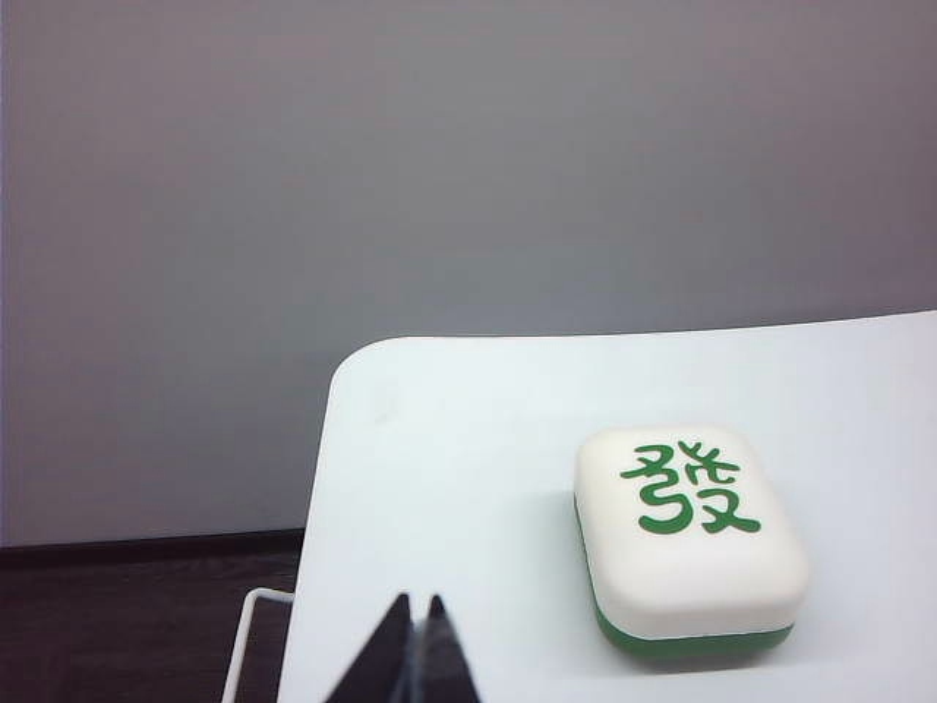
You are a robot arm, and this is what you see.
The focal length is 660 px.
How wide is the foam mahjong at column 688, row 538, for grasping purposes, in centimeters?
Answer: around 8.4 cm
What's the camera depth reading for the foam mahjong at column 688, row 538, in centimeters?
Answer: around 26.4 cm
